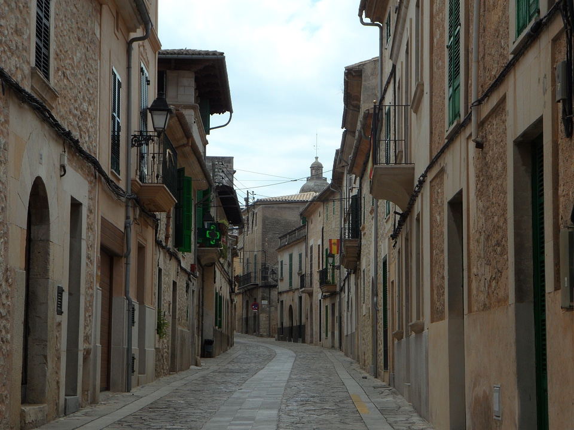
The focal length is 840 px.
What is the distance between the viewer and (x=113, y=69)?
1462 cm

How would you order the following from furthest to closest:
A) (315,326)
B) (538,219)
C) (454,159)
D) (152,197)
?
(315,326), (152,197), (454,159), (538,219)

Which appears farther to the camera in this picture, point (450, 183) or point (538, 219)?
point (450, 183)

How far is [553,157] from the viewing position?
220 inches

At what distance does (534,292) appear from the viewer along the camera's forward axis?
6.56 m

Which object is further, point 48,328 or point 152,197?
point 152,197

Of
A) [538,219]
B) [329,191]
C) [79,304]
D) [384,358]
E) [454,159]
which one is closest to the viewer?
[538,219]

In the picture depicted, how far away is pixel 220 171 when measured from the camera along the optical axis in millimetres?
36688

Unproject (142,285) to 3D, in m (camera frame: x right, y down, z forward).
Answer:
(-2.99, 1.47, 17.52)

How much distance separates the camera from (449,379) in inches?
367

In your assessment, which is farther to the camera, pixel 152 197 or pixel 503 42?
pixel 152 197

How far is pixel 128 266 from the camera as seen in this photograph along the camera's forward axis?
612 inches

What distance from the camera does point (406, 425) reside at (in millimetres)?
10586

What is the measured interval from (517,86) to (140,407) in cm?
831

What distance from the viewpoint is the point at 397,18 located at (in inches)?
607

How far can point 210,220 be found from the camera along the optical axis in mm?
27625

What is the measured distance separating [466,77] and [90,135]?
6278 millimetres

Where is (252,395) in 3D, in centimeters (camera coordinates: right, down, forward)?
(-61, 318, 1490)

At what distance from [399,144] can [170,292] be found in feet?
27.6

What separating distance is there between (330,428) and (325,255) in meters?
35.8

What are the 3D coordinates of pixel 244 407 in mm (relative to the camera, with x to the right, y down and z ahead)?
(-629, 2877, 12602)

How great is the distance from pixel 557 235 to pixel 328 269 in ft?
125

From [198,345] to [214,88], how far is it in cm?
911
